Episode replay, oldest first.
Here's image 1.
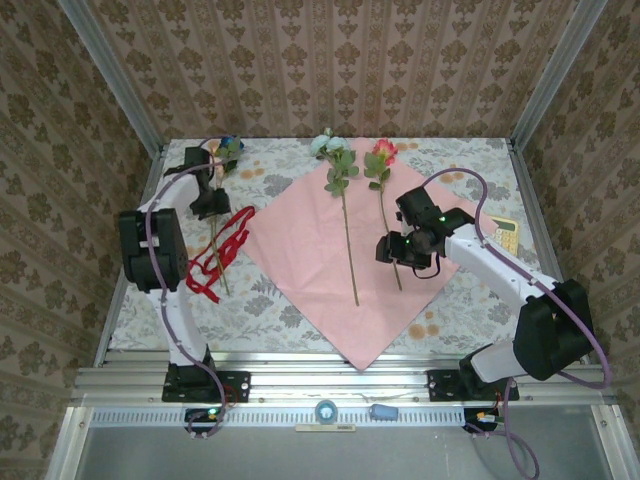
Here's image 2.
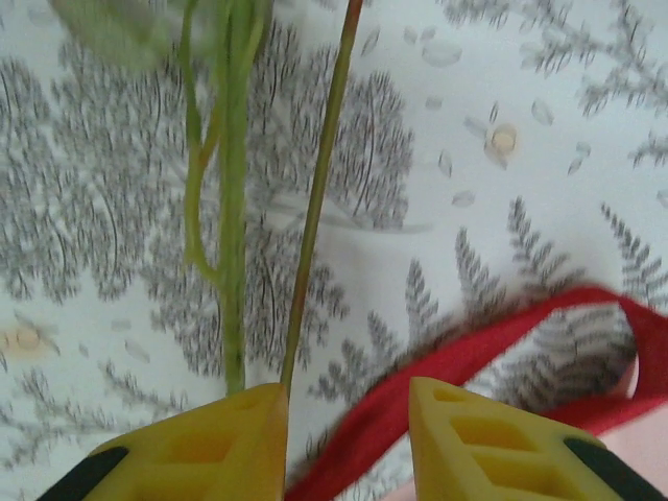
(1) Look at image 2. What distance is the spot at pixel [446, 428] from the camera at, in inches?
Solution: about 2.7 inches
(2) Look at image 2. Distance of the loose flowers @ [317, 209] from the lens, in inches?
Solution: about 4.9 inches
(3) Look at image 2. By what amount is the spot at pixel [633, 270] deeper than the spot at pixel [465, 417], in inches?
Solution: about 2.4 inches
